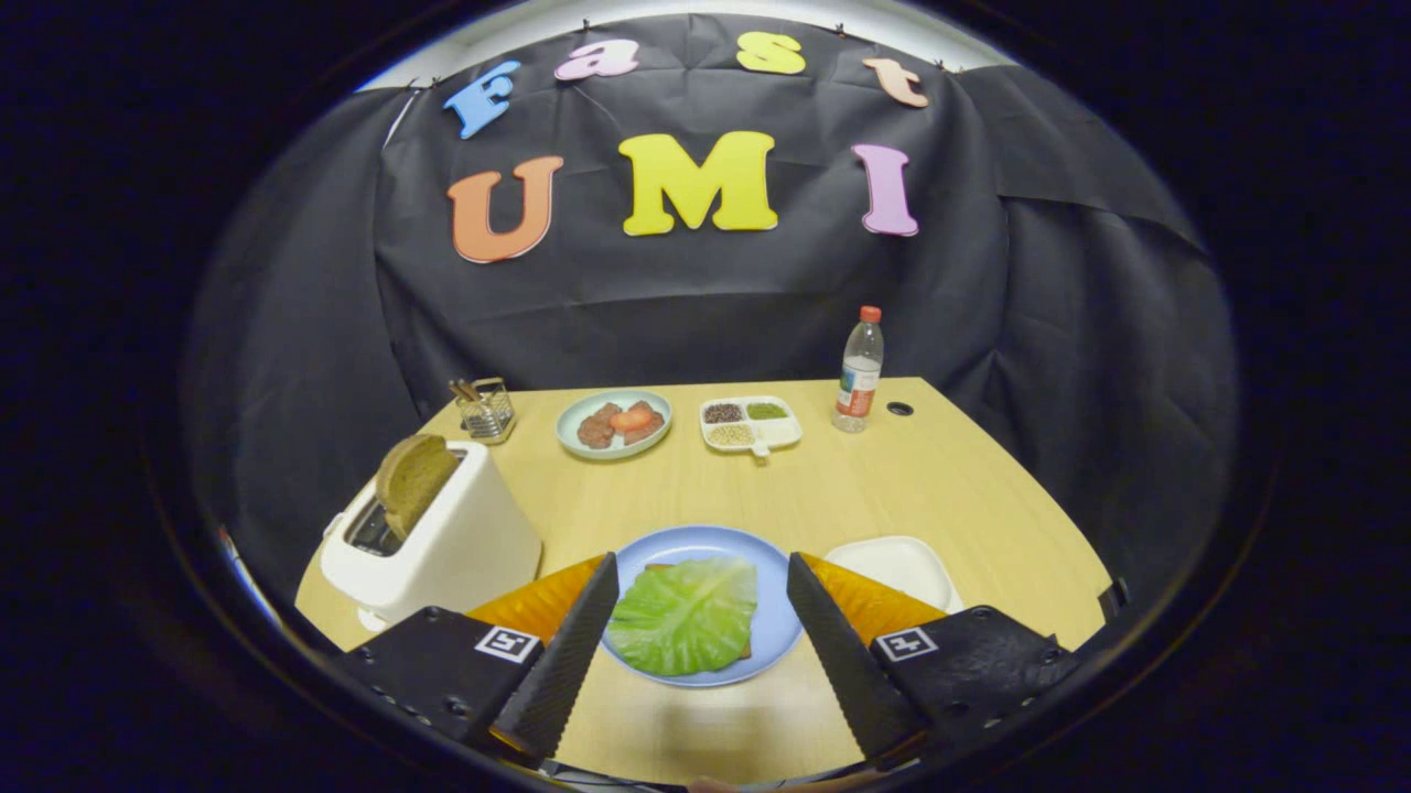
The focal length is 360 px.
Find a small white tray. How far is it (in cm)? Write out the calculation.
Position in the image: (776, 433)
Opposite edges: (701, 431), (798, 424)
Size in pixels = sqrt((798 - 701)^2 + (431 - 424)^2) = 97 px
Physical size ≈ 16.4 cm
Distance from the camera = focal length * physical size / size in pixels = 360 * 16.4 / 97 = 60.9 cm
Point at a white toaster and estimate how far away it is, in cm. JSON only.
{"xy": [463, 560], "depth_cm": 19.5}
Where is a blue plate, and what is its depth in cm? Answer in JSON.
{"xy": [668, 546], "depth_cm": 35.1}
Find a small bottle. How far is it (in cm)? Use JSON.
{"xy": [864, 343], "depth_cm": 50.4}
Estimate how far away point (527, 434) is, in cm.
59.2
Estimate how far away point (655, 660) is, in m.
0.207
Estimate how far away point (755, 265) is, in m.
0.762
